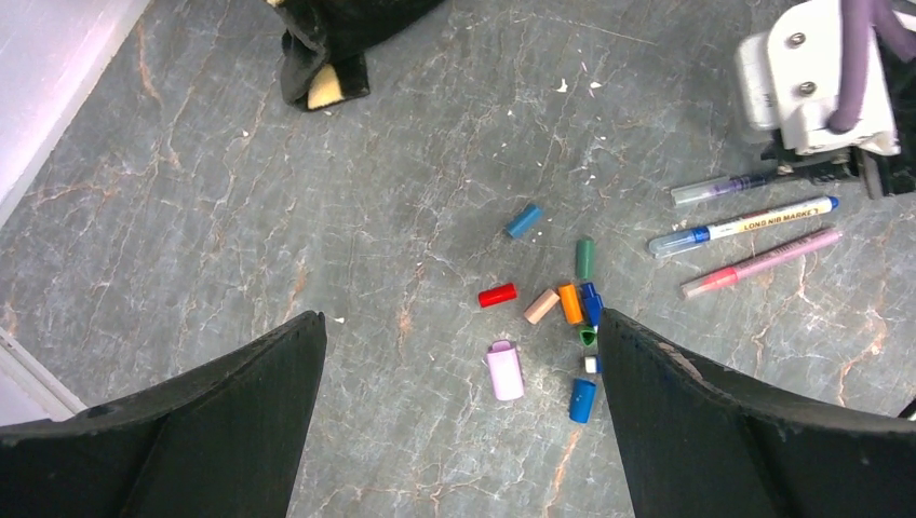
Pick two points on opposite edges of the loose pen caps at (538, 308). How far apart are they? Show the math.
Physical size ≈ 3.1 cm
Opposite edges: (527, 320), (555, 292)
Apparent size = √((555 - 527)² + (320 - 292)²) = 40 px
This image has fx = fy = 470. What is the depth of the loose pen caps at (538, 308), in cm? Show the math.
Distance = focal length × physical size / apparent size = 470 × 3.1 / 40 = 36.4 cm
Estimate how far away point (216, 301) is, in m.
0.419
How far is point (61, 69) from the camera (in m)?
0.422
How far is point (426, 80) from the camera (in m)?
0.386
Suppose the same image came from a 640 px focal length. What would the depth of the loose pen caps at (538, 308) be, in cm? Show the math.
Distance = focal length × physical size / apparent size = 640 × 3.1 / 40 = 49.6 cm
